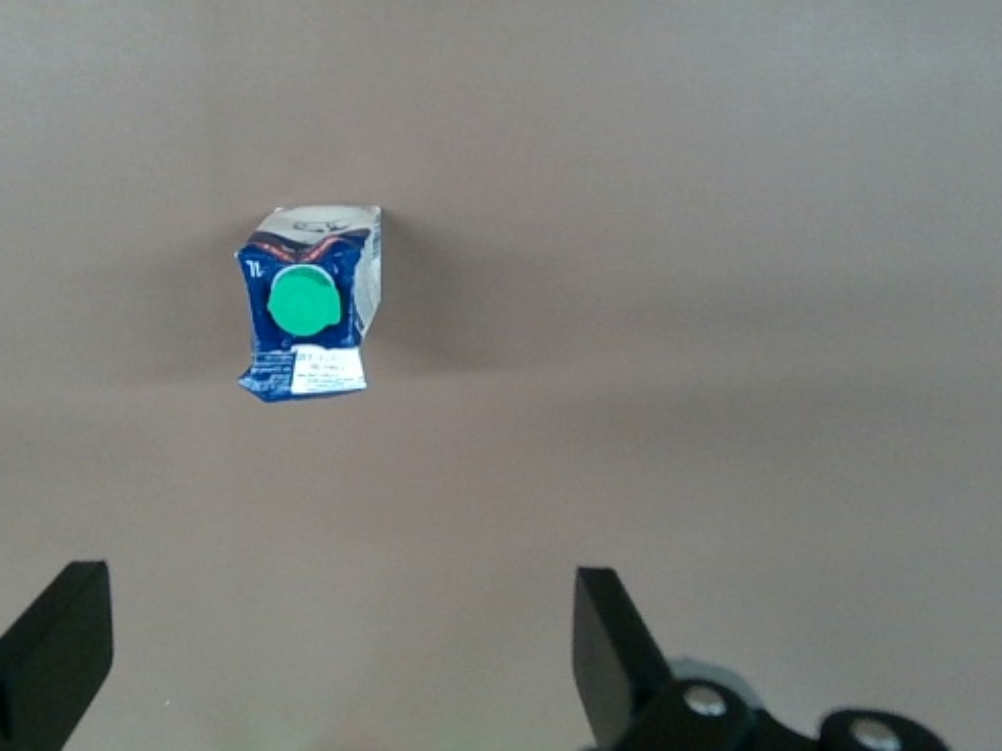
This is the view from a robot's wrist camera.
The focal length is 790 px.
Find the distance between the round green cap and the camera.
Approx. 37.1 centimeters.
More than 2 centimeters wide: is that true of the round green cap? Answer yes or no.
Yes.
